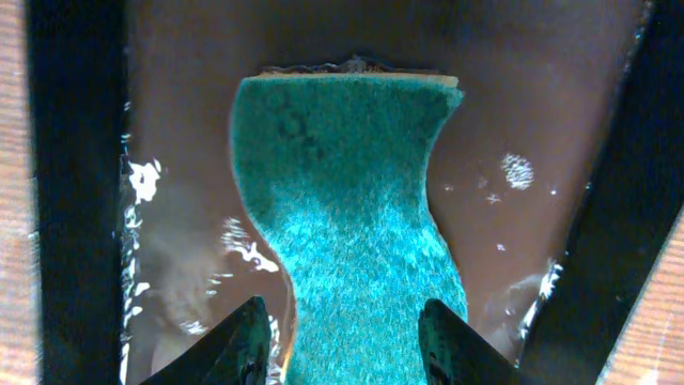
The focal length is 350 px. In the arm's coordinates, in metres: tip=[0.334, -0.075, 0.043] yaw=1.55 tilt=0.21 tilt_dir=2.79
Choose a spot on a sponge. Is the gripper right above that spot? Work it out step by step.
Sponge: pixel (353, 183)
Going straight down, the gripper lands at: (335, 253)
Gap right in the image ≈ 0.006 m
Gap up in the image ≈ 0.028 m
Image right, in the arm's axes = (cos(yaw), sin(yaw)) = (cos(1.55), sin(1.55)) = (0.021, 1.000)
Image up, in the arm's axes = (-sin(yaw), cos(yaw)) = (-1.000, 0.021)
Move = gap right · image right + gap up · image up = 0.006 · (0.021, 1.000) + 0.028 · (-1.000, 0.021) = (-0.028, 0.007) m
New position = tip + move = (0.334, -0.075) + (-0.028, 0.007) = (0.306, -0.068) m
Distance to move = √((-0.028)² + 0.007²) = 0.029 m
Lined up (within 0.02 m)? 0.029 ≥ 0.02, so no
